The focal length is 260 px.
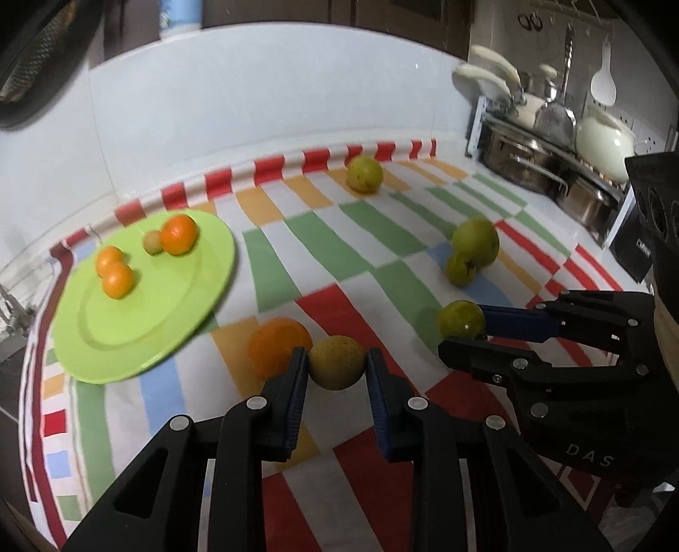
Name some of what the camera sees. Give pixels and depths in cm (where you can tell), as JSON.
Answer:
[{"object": "large orange", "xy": [278, 344], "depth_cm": 13.7}, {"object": "little greenish fruit", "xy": [153, 242], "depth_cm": 21.9}, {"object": "lime-green plate", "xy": [169, 314], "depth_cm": 17.9}, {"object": "rack", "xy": [551, 148]}, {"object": "green fruit", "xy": [462, 319], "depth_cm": 13.2}, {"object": "small yellow-brown fruit", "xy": [337, 361], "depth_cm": 11.0}]

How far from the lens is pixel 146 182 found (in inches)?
10.52

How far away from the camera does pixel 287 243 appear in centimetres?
25.2

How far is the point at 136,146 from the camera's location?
0.227 m

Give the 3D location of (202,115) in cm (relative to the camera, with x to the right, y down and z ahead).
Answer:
(-17.7, -22.8, 25.3)

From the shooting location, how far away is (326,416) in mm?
141

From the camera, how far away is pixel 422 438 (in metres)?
0.066

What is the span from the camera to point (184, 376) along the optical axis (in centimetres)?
15.0

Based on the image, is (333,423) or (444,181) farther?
(444,181)

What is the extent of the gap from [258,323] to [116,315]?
0.145 metres

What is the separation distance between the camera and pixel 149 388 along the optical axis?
139 millimetres

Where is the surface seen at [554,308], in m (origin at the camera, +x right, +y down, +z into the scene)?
(0.124, 0.011, 0.111)

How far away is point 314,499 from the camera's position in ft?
0.348

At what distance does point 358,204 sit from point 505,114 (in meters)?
0.503

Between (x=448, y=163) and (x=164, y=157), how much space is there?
1.635 feet

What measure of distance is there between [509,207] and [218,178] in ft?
1.460

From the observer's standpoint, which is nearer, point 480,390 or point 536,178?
point 480,390

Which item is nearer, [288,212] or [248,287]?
[248,287]
